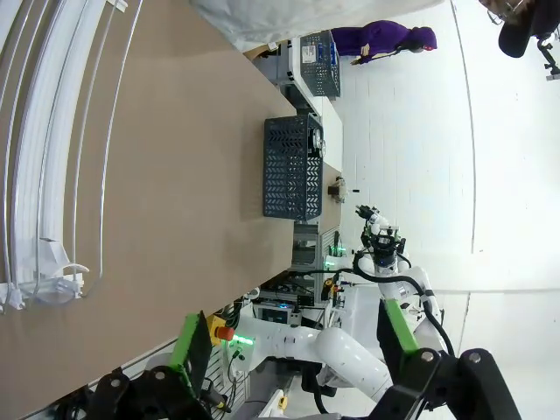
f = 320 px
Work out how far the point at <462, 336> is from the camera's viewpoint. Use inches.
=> I'd say 149.6 in.
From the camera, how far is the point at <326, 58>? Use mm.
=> 1381 mm, roughly.
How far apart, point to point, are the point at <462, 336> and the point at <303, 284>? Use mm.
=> Looks like 2601 mm.
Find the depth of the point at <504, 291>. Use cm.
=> Roughly 362.3 cm.
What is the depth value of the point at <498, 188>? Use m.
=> Somewhere near 3.780 m.
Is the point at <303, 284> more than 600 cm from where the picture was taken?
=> no
